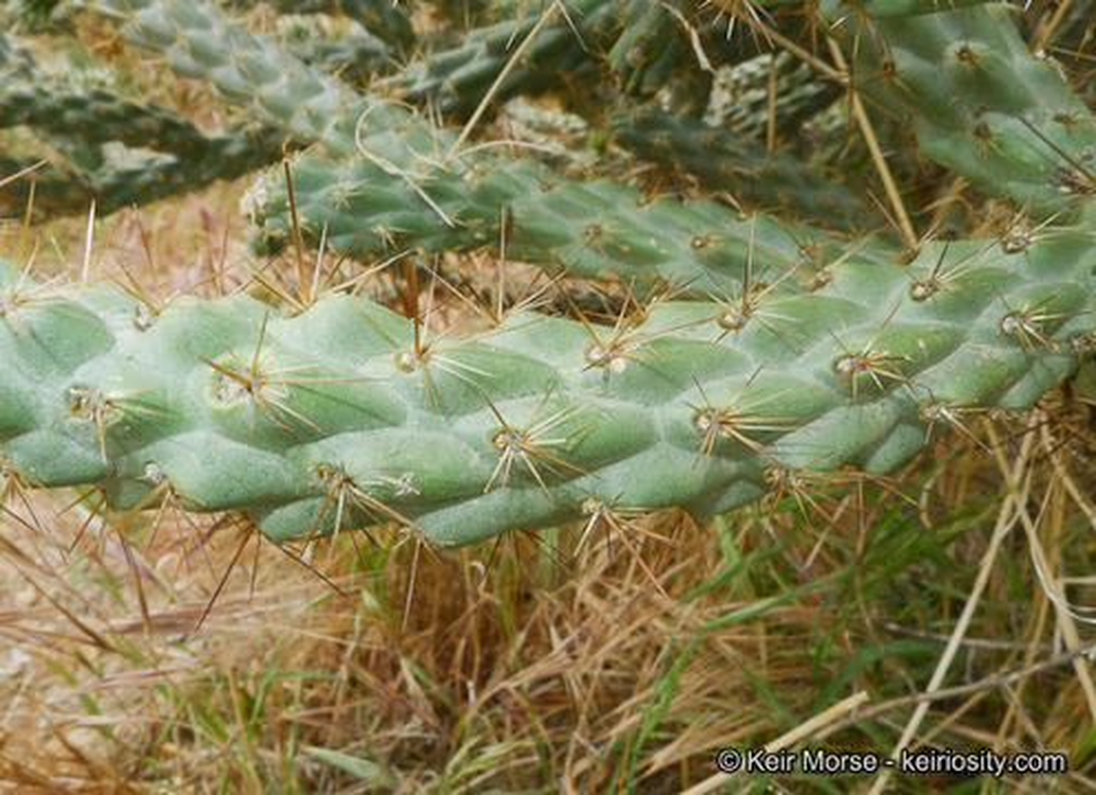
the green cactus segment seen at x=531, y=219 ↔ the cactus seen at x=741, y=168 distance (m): 0.081
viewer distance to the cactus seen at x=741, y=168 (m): 0.396
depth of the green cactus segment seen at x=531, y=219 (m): 0.357
